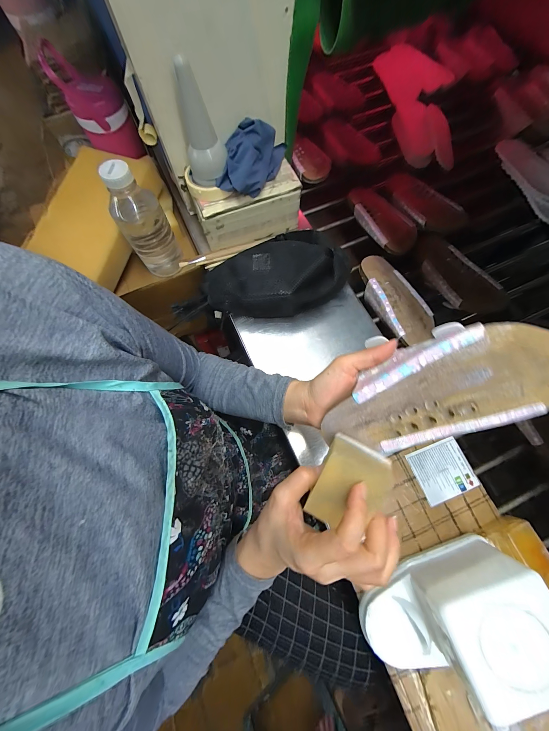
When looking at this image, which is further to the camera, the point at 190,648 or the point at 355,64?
the point at 355,64

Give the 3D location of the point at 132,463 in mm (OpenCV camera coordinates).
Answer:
(-97, 67, 177)

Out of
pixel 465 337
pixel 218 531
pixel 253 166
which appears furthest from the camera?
pixel 253 166

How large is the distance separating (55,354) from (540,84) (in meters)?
1.277

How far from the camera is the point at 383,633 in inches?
12.40

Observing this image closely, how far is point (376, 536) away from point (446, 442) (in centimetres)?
28.3

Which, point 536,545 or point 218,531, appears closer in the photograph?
point 218,531

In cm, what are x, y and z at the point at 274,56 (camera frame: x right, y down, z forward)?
(0.1, -56.0, 47.0)

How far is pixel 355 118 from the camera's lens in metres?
0.728

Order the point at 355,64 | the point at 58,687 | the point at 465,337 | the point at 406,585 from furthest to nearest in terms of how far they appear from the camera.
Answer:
1. the point at 355,64
2. the point at 406,585
3. the point at 465,337
4. the point at 58,687

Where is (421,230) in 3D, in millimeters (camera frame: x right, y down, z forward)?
(328, -303, 581)

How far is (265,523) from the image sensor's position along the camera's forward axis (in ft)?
0.763

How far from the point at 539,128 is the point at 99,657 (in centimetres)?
126.0

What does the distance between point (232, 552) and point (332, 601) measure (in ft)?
0.923

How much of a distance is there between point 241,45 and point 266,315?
45.4 cm

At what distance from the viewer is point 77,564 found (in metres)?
0.142

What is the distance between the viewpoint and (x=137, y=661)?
0.166 meters

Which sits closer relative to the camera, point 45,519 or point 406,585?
point 45,519

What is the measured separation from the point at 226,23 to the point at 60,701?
740 millimetres

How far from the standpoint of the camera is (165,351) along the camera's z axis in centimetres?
27.6

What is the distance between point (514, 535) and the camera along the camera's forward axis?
13.08 inches

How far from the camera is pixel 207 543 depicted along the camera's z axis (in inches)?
8.82

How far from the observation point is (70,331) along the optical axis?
17.0 centimetres
